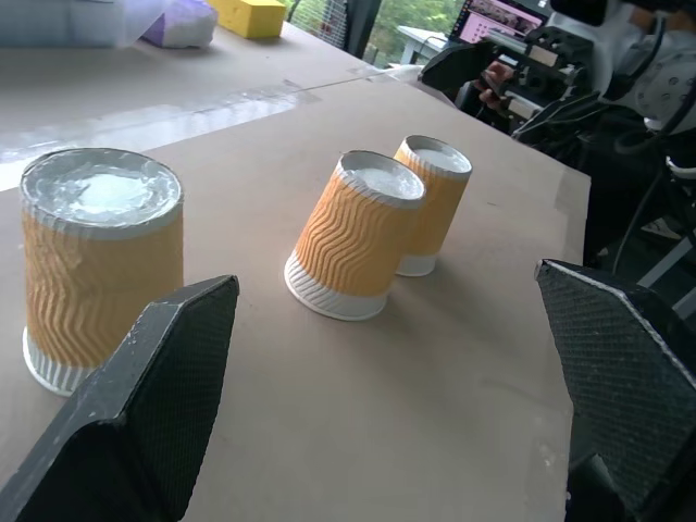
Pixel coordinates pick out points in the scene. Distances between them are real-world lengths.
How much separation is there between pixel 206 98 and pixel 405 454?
1.298ft

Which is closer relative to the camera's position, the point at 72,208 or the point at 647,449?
the point at 647,449

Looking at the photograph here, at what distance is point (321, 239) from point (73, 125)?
0.23 m

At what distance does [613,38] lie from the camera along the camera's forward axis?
32.3 centimetres

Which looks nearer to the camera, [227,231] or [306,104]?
[227,231]

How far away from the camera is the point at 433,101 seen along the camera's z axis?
2.375ft

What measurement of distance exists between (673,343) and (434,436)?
6.91 inches

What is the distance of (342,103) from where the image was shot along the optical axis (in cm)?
56.9

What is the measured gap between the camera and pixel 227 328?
0.308 ft

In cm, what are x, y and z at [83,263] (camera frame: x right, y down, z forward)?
(-9.1, 0.1, 14.9)

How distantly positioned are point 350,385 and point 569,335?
159mm

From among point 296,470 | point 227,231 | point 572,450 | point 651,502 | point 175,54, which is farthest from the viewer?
point 175,54

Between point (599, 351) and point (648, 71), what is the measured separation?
1.199ft

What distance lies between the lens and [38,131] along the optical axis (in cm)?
30.8

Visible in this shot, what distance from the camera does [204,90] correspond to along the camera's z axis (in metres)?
0.46

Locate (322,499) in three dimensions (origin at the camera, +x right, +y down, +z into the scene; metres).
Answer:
(-0.010, 0.098, 0.177)

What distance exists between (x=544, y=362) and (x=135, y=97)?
41.3cm

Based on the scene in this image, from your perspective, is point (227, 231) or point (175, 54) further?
point (175, 54)

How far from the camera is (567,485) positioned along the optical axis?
0.22 metres

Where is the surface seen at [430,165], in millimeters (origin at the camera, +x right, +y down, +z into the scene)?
(53, -62, 278)

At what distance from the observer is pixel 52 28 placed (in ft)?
1.34

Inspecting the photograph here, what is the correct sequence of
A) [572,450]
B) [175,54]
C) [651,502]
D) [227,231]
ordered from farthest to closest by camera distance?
[175,54] → [227,231] → [572,450] → [651,502]

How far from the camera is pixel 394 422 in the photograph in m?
0.22
